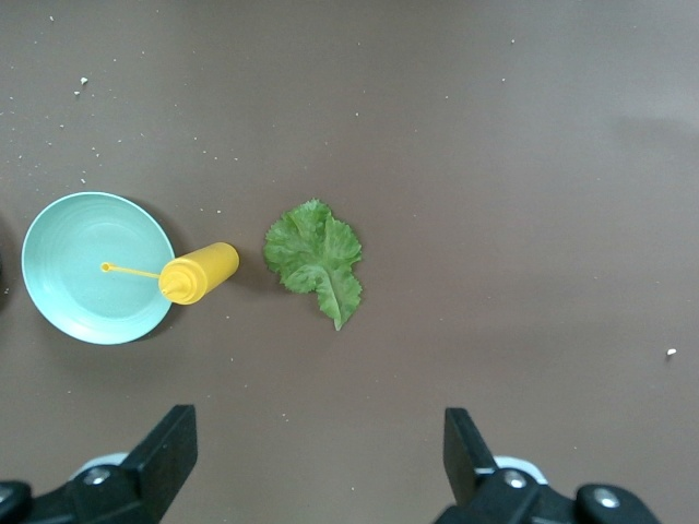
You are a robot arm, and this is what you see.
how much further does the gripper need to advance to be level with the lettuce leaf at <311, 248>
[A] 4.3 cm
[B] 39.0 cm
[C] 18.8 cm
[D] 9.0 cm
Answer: B
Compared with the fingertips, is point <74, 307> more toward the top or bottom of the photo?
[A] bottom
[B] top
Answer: B
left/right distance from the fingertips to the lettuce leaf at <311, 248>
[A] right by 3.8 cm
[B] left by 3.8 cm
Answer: B
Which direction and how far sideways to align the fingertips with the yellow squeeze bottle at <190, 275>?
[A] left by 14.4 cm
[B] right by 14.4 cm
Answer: A
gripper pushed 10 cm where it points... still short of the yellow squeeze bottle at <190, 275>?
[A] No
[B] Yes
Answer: B
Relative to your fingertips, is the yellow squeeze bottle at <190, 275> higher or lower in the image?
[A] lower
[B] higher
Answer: B
